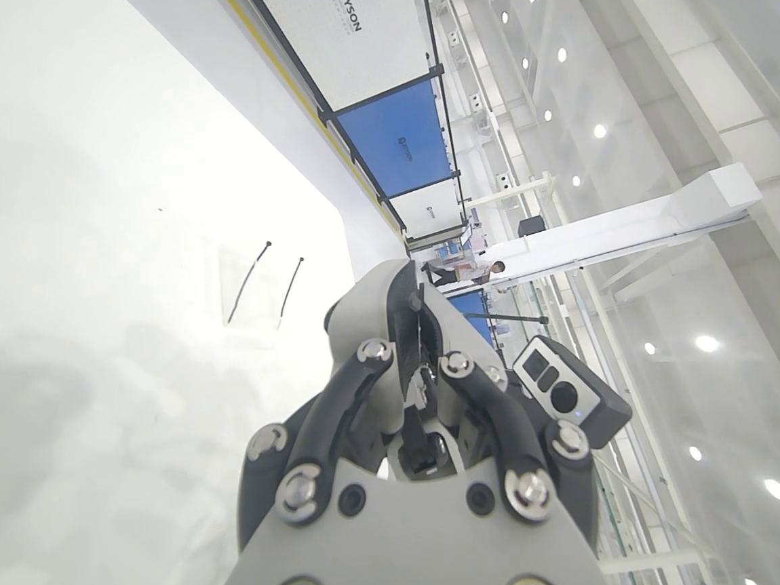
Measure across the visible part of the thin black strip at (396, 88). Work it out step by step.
Physical size: about 77.6 cm
Endpoints: (335, 117), (443, 67)
Apparent size = sqrt((443 - 335)^2 + (117 - 67)^2) = 119 px
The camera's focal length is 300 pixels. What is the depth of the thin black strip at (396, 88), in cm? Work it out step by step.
Depth = focal length * physical size / apparent size = 300 * 77.6 / 119 = 195.6 cm
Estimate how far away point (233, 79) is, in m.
1.288
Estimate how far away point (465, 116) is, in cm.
515.1
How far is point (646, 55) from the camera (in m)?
3.370
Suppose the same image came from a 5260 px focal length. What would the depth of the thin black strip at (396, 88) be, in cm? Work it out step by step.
Depth = focal length * physical size / apparent size = 5260 * 77.6 / 119 = 3430.1 cm
